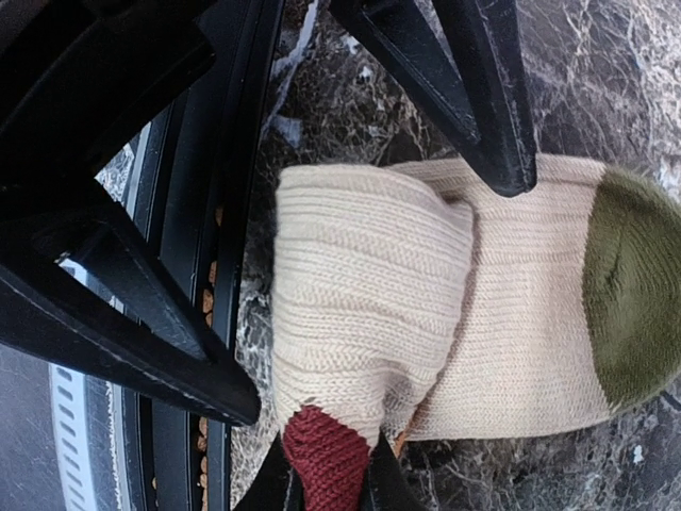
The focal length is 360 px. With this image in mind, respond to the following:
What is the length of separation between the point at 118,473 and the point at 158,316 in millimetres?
119

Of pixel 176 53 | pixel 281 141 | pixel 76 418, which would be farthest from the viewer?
pixel 76 418

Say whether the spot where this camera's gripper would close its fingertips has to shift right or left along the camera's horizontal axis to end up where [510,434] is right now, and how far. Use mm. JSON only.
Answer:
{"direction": "right", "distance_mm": 50}

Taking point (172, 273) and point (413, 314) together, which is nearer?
point (413, 314)

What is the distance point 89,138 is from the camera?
72 millimetres

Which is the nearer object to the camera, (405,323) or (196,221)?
(405,323)

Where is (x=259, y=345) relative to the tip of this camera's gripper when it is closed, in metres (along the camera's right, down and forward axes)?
(-0.024, -0.022, 0.023)

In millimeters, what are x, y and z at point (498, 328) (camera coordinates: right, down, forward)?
(44, 19, 88)

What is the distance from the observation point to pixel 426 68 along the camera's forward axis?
78mm

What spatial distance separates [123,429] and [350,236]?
0.141 metres

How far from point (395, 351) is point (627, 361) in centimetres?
6.8

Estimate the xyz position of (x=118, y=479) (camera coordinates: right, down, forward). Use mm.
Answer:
(-102, 108, 133)

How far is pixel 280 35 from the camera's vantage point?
5.02 inches

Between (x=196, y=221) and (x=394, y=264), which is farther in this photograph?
(x=196, y=221)

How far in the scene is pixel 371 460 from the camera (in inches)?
2.56

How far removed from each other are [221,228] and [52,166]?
6.7 cm

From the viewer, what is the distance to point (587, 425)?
0.078 m

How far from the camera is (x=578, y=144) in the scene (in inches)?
3.46

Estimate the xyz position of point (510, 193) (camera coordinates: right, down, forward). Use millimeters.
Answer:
(41, -14, 75)

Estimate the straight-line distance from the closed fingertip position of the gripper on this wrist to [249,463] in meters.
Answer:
0.042

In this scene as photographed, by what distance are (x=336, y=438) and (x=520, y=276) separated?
0.062 m

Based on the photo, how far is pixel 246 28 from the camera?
134 millimetres

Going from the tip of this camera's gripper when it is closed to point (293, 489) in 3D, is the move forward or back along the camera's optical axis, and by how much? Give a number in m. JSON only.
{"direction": "back", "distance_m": 0.035}

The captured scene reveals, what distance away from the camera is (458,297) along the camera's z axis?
0.084 metres

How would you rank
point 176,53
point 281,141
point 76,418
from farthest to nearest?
1. point 76,418
2. point 281,141
3. point 176,53

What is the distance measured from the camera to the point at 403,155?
0.106m

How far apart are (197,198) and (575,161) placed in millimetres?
129
